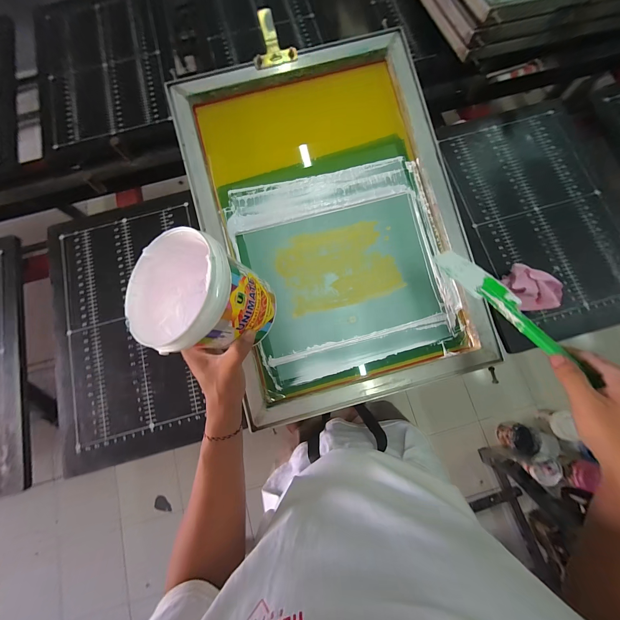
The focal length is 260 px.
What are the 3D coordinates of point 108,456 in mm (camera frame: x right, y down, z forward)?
(-419, 305, 549)

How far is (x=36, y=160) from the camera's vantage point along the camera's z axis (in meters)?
0.679

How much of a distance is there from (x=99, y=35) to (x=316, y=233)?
91.3 centimetres

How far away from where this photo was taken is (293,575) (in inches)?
9.20

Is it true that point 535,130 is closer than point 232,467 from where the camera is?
No

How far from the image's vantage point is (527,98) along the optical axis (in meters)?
1.550

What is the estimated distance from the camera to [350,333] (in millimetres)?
498

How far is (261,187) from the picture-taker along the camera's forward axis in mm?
512

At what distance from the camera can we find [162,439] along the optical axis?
55.2cm

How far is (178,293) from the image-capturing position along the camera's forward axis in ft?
1.110

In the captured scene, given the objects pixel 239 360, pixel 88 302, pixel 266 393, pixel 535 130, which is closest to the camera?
pixel 239 360

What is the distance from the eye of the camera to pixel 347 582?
0.215 metres

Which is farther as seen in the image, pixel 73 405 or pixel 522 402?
pixel 522 402

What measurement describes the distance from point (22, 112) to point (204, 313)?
0.918m

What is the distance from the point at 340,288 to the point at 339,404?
0.209 metres

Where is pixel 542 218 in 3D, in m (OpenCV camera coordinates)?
(0.558, -0.220, 0.635)

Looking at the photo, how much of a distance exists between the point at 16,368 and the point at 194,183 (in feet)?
1.912

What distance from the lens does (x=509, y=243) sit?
0.627m

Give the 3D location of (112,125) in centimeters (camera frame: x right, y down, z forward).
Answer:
(-52.2, -48.5, 69.8)

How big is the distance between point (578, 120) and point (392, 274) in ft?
2.274

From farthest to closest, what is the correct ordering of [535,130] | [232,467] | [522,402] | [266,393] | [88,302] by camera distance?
[522,402] → [535,130] → [88,302] → [266,393] → [232,467]

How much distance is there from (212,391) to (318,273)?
276mm

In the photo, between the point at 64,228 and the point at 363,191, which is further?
the point at 64,228
